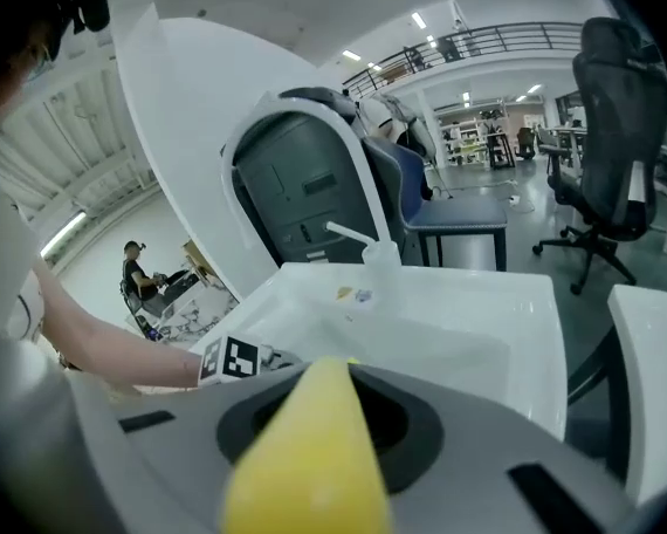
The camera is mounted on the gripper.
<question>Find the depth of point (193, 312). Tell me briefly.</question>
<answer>Point (193, 312) sits about 826 mm away.</answer>
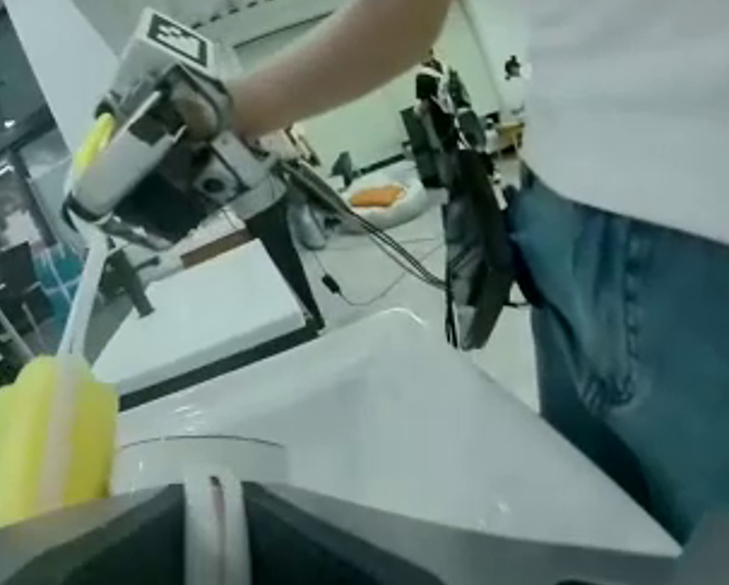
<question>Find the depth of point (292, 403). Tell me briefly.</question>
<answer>Point (292, 403) sits about 352 mm away.</answer>
